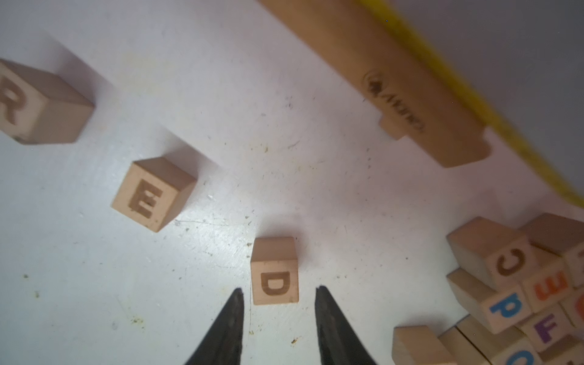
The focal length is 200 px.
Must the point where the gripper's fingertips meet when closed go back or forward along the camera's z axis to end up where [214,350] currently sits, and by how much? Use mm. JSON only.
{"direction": "back", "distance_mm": 33}

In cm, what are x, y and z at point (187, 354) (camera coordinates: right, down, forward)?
(-8.1, 13.5, 17.2)

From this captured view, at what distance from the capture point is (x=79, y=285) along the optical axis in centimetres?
15.7

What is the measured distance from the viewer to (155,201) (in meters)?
0.12

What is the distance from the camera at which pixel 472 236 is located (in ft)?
0.48

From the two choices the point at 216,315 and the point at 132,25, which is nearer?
the point at 132,25

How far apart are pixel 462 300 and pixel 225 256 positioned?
0.618 ft

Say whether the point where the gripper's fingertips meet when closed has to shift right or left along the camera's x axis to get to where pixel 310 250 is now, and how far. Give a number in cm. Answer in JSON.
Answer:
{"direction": "right", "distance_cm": 2.0}

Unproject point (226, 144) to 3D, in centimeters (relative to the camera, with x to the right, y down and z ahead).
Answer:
(-3.9, -2.4, 14.0)

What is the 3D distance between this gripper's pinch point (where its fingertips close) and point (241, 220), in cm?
6.9

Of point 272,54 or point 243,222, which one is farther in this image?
point 243,222

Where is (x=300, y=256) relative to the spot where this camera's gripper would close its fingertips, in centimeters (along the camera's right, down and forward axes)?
(1.2, 0.3, 6.4)

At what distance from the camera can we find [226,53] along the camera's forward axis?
0.13 metres

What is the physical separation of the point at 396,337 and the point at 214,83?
0.23 meters

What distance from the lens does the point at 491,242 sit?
137 mm

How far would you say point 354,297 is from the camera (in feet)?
0.55

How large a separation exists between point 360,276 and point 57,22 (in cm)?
25.7

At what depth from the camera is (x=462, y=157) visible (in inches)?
3.70

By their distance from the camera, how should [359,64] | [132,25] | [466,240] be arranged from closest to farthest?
[359,64], [132,25], [466,240]

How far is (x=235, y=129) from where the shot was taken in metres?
0.14

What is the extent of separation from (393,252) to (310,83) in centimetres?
13.4

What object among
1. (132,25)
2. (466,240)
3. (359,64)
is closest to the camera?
(359,64)

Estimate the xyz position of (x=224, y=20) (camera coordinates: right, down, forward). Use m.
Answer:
(-0.036, -0.093, 0.126)

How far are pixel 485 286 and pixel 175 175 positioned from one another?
8.81 inches

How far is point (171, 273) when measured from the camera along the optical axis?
0.16 meters

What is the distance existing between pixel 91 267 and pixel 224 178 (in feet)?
0.40

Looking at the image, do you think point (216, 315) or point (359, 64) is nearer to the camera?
point (359, 64)
